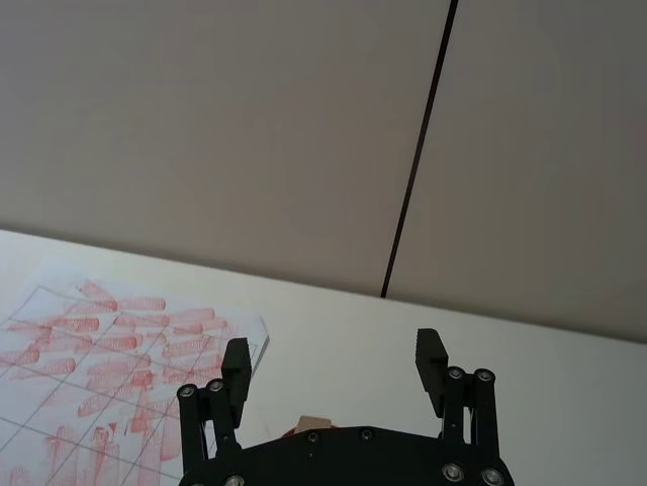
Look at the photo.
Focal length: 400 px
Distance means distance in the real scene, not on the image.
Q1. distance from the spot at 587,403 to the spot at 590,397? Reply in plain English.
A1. Measured in 3D, the distance from the spot at 587,403 to the spot at 590,397 is 0.007 m.

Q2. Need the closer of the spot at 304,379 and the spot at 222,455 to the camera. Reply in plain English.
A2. Between the spot at 304,379 and the spot at 222,455, the one more in the foreground is the spot at 222,455.

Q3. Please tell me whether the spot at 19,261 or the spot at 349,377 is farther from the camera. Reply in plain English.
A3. When the spot at 19,261 and the spot at 349,377 are compared by camera distance, the farther is the spot at 19,261.

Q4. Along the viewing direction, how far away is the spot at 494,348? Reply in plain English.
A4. The scene depth at the spot at 494,348 is 0.324 m.

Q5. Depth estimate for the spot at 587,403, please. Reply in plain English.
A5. The distance between the lens and the spot at 587,403 is 0.297 m.

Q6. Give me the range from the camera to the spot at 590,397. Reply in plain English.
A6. The spot at 590,397 sits 0.301 m from the camera.

